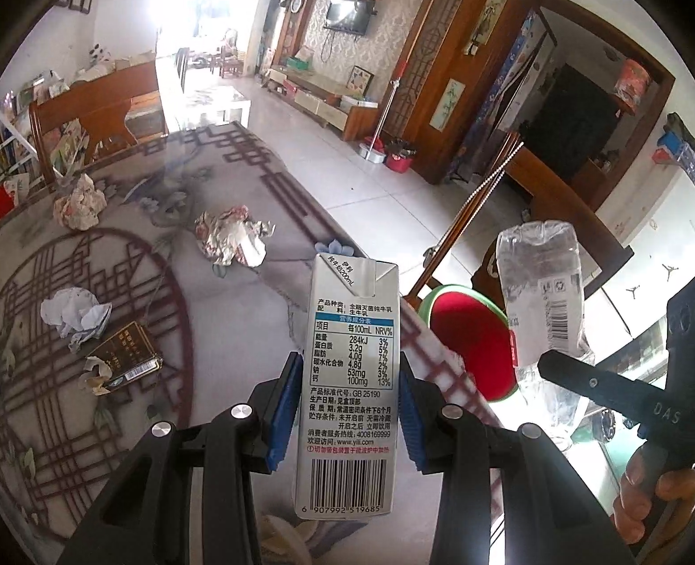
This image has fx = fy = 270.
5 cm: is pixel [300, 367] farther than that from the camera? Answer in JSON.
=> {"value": true}
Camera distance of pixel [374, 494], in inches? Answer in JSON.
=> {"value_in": 3.2}
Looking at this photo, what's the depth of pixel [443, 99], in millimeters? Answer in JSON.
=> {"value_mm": 1780}
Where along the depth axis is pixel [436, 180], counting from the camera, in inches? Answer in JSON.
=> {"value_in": 87.7}
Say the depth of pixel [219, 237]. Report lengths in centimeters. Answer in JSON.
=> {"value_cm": 27.0}
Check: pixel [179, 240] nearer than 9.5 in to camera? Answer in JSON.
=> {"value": false}
